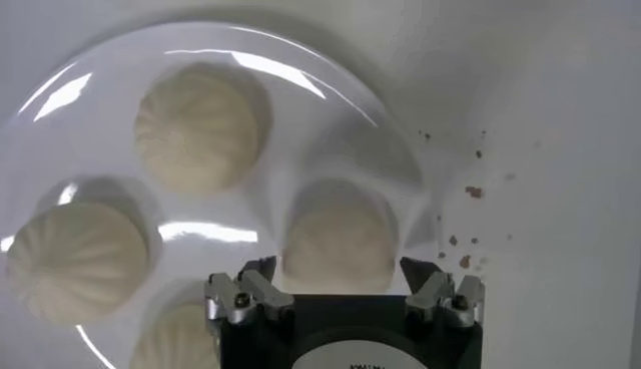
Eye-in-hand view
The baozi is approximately 0.08 metres in width.
